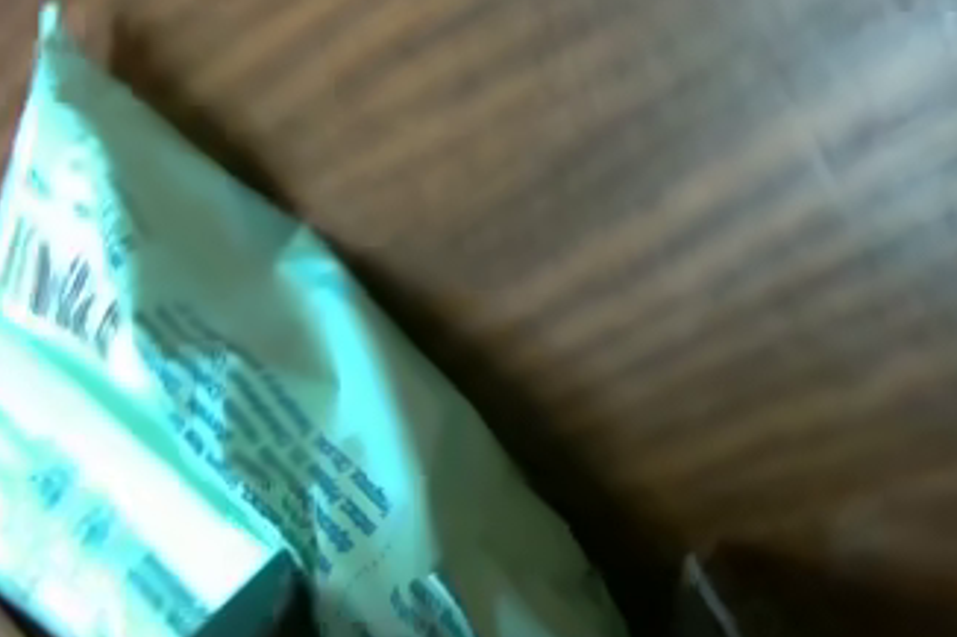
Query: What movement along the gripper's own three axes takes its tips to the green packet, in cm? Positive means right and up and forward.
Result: [-3.0, 1.4, 1.1]
